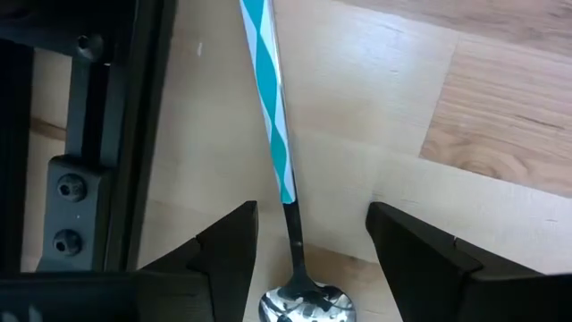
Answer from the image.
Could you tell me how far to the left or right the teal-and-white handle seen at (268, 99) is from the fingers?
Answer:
17 millimetres left.
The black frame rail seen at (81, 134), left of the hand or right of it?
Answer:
Left.
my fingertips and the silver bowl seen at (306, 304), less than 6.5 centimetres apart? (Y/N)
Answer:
Y.
